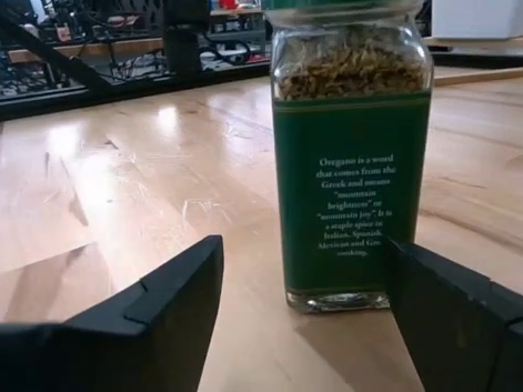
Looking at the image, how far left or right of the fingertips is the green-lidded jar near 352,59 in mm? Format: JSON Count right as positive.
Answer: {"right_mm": 10}
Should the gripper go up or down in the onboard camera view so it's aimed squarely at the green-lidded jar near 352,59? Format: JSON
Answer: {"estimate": "up"}
